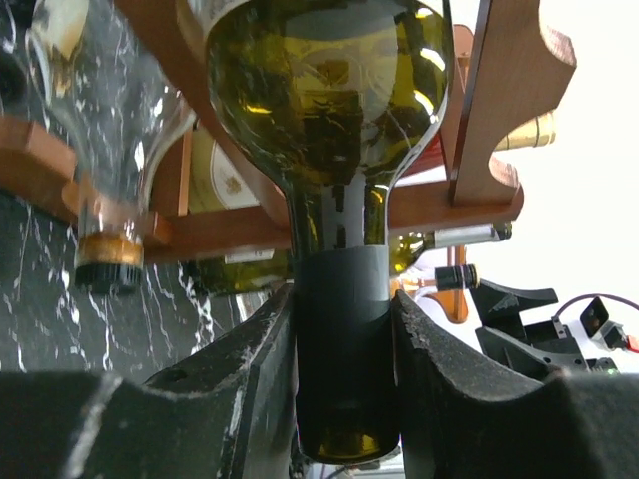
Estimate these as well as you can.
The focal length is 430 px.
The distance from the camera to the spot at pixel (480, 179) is 23.1 centimetres.
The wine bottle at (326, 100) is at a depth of 11.4 centimetres.
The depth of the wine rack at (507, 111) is 17.5 centimetres.
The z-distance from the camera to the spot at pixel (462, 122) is 19.5 centimetres.
